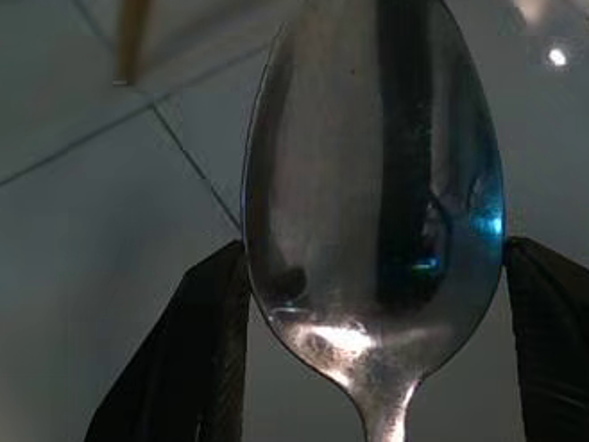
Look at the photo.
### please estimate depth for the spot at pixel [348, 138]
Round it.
The depth of the spot at pixel [348, 138] is 11 centimetres.

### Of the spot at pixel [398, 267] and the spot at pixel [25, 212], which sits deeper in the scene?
When the spot at pixel [398, 267] and the spot at pixel [25, 212] are compared by camera distance, the farther is the spot at pixel [25, 212].

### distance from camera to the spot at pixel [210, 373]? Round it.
The spot at pixel [210, 373] lies at roughly 9 centimetres from the camera.

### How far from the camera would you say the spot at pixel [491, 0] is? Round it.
The spot at pixel [491, 0] has a depth from the camera of 94 centimetres.

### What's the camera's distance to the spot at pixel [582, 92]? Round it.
The camera is separated from the spot at pixel [582, 92] by 89 centimetres.

